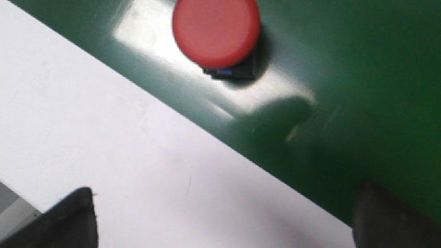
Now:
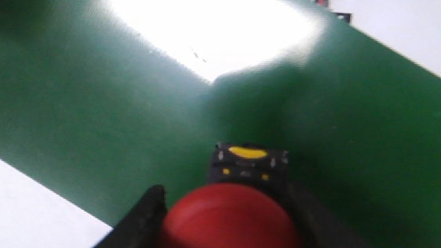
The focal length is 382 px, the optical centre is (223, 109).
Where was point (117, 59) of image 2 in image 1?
out of view
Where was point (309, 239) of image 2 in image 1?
on the gripper
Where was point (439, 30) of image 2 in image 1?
out of view
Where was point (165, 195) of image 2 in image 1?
on the gripper
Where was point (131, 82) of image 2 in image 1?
hidden
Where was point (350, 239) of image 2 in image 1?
on the gripper
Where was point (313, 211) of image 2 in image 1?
on the gripper
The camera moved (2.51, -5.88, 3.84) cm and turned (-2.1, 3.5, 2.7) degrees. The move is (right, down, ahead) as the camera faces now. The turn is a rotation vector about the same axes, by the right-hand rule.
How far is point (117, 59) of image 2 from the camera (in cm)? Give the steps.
Match in image 1: out of view, so can't triangulate
Depth ≈ 19.5 cm
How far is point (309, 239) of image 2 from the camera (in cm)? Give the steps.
Match in image 1: it moves with the camera, so can't triangulate
Depth ≈ 8.7 cm
